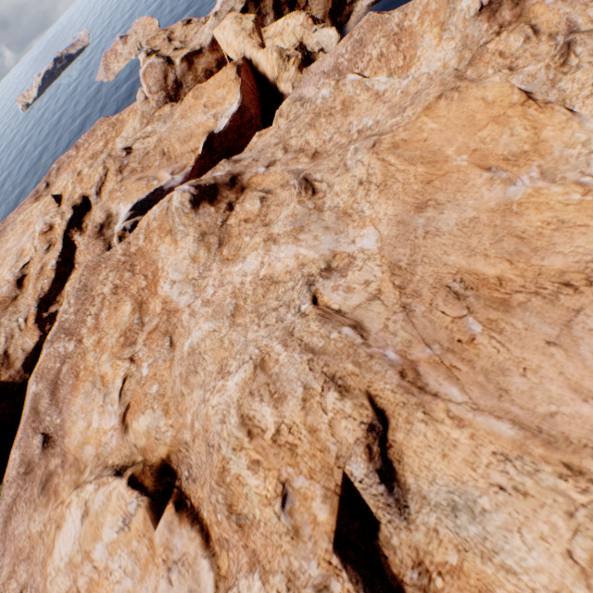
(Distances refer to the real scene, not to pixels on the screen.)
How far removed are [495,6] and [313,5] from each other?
109ft

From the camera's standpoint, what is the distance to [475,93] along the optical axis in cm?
1438

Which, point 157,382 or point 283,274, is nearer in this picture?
point 283,274

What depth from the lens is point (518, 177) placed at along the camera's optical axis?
41.7 ft

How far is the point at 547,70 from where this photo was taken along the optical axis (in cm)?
2117

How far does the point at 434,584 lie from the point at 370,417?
515cm

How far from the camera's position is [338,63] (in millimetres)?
29266

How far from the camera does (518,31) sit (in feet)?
74.0

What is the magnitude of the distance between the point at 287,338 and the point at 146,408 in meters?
10.5

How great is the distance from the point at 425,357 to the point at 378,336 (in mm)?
1860

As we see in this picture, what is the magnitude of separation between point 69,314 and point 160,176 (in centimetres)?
1531

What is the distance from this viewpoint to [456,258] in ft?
41.7

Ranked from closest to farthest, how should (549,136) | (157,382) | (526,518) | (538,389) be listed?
(526,518) < (538,389) < (549,136) < (157,382)

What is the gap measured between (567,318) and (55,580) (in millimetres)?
24319

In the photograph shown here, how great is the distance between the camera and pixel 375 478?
1002 cm

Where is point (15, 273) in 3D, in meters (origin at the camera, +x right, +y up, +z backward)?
(-33.52, 2.71, -35.34)

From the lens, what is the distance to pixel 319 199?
18.2 meters

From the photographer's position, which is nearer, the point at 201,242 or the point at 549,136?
the point at 549,136

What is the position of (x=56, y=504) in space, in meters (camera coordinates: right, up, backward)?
(-13.22, -11.43, -16.30)

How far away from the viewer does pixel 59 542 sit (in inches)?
576

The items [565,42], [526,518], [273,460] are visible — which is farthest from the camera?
[565,42]

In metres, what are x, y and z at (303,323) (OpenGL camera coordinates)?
(0.31, -1.22, -13.27)

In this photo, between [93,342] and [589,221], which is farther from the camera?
[93,342]
